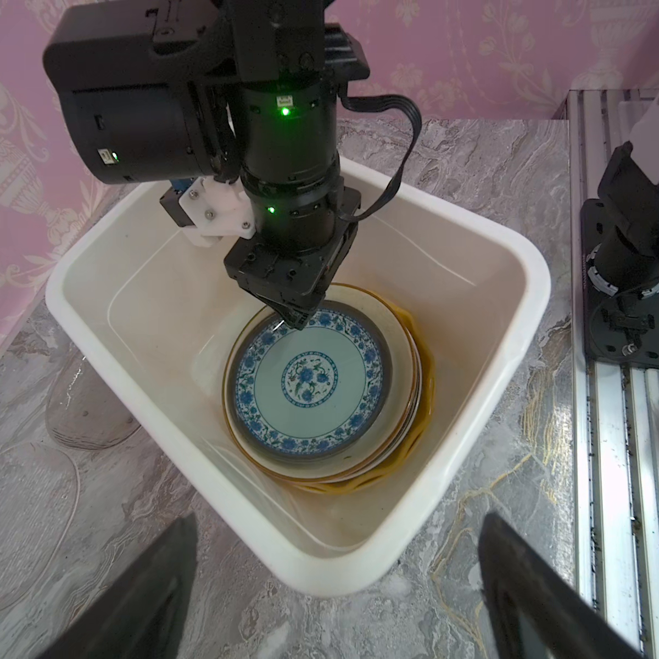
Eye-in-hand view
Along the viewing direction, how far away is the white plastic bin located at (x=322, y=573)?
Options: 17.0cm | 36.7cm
17.0cm
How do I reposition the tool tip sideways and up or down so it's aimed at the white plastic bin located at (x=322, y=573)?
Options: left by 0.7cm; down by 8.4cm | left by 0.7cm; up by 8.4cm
left by 0.7cm; down by 8.4cm
